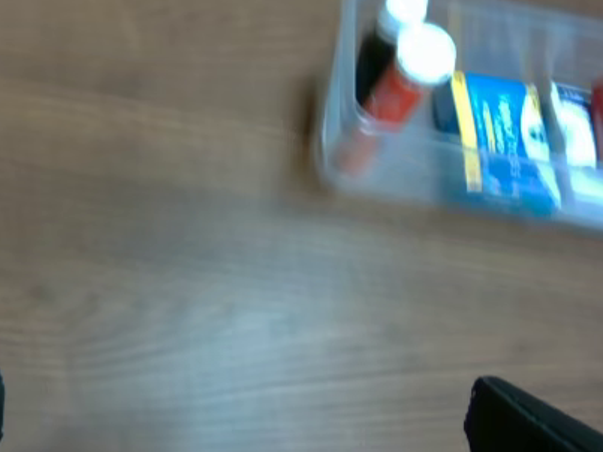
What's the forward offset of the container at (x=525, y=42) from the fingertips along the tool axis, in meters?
around 0.337 m
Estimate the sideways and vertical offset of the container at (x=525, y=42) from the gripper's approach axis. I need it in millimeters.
232 mm to the right, 31 mm up
